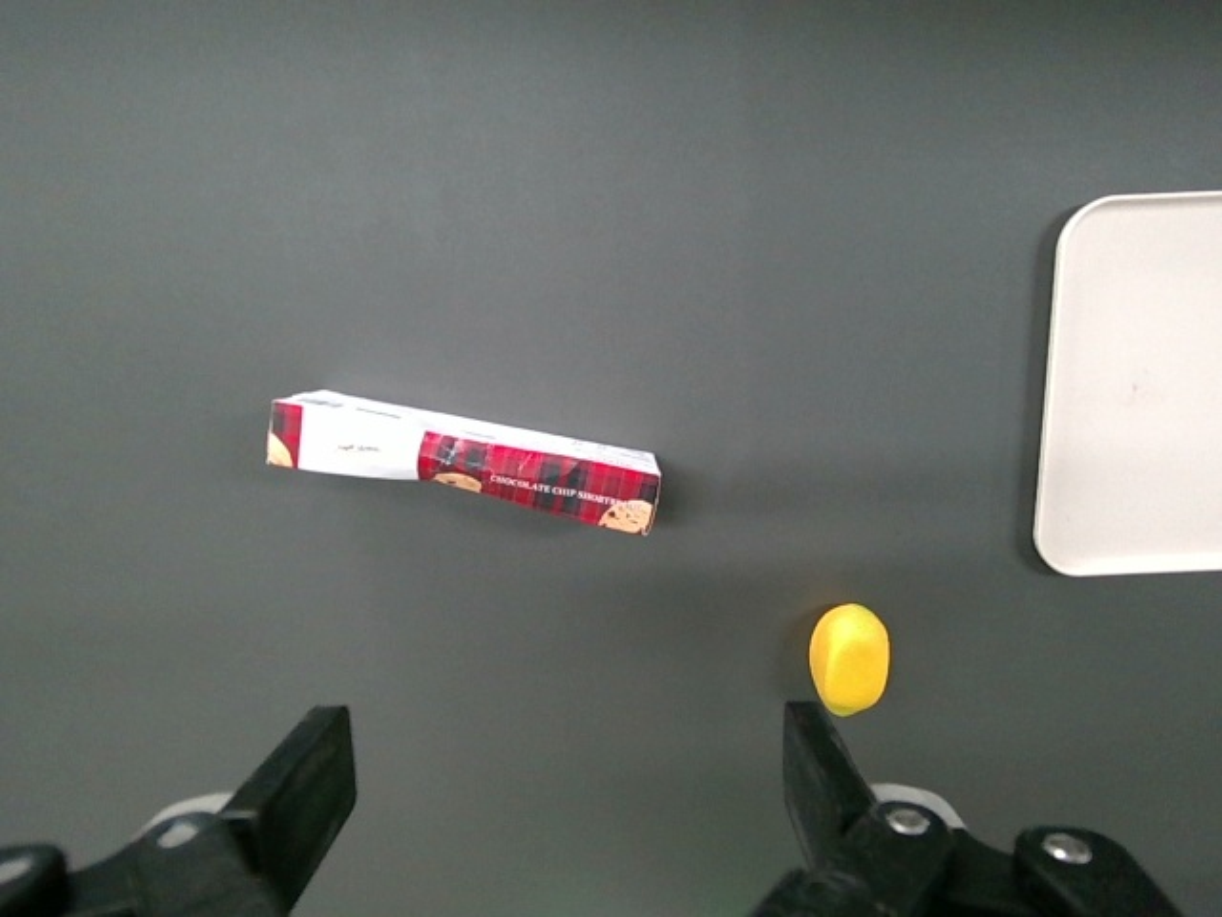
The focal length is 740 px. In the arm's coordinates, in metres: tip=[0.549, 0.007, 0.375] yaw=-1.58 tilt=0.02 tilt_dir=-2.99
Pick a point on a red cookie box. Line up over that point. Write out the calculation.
Red cookie box: pixel (464, 465)
Spot straight below the gripper: (592, 466)
Offset right in the picture ≈ -0.075 m
Offset up in the picture ≈ 0.002 m
Picture right, in the arm's axes = (cos(yaw), sin(yaw)) = (cos(-1.58), sin(-1.58)) = (-0.009, -1.000)
Picture up, in the arm's axes = (-sin(yaw), cos(yaw)) = (1.000, -0.009)
Move = offset right × picture right + offset up × picture up = -0.075 × (-0.009, -1.000) + 0.002 × (1.000, -0.009) = (0.003, 0.075) m
Goal = tip + move = (0.549, 0.007) + (0.003, 0.075) = (0.552, 0.082) m
Length of the move = √(0.003² + 0.075²) = 0.075 m
Lined up to begin with (within 0.02 m)? 0.075 ≥ 0.02, so no
